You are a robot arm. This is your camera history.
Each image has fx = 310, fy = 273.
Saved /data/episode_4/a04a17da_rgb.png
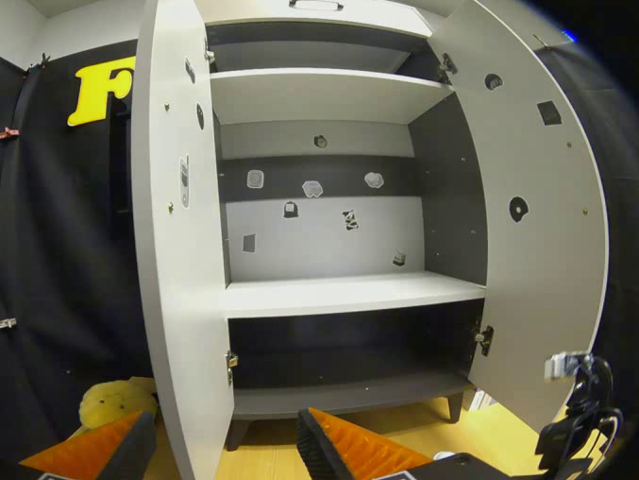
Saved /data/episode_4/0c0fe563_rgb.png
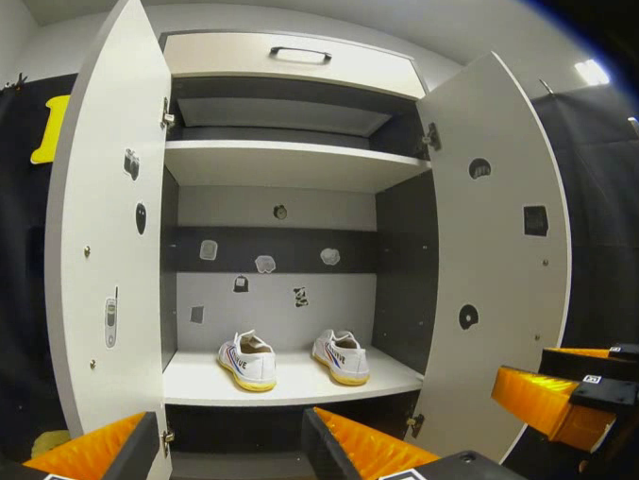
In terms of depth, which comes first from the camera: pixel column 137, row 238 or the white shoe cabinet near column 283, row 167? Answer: pixel column 137, row 238
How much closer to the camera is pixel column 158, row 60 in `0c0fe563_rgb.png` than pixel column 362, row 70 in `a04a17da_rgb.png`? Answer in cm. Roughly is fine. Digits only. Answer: 39
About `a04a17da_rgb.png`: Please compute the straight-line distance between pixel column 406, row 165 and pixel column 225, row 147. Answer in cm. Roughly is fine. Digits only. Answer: 47
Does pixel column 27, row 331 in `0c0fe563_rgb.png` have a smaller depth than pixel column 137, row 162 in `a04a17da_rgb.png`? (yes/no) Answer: No
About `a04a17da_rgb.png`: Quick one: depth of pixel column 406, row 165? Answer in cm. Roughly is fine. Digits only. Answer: 77
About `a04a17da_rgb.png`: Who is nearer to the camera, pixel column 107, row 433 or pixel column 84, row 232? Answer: pixel column 107, row 433
